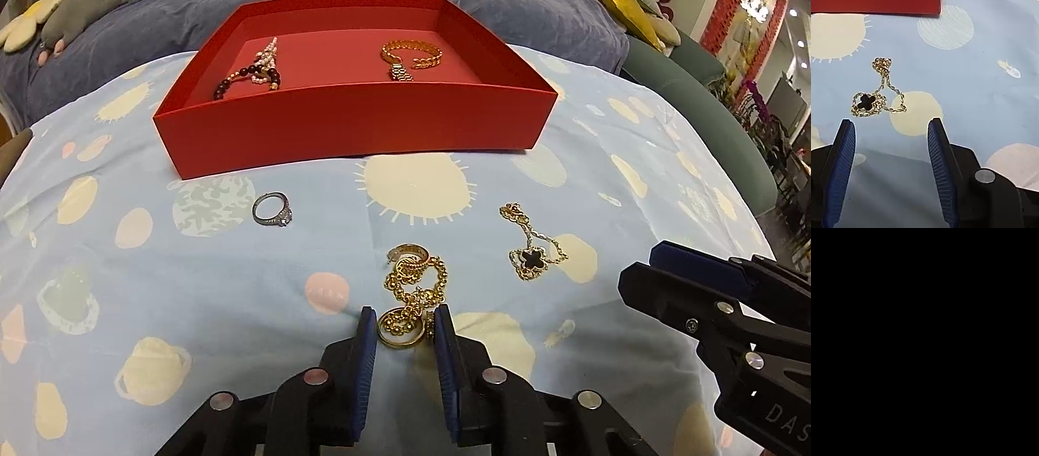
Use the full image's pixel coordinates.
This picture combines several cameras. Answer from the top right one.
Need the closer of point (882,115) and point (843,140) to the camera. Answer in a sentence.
The closer one is point (843,140).
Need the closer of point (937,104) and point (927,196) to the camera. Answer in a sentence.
The closer one is point (927,196).
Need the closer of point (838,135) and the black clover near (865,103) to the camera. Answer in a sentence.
The closer one is point (838,135).
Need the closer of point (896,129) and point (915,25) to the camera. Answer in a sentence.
The closer one is point (896,129).
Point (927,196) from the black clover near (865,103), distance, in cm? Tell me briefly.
About 7.5 centimetres, straight-line.
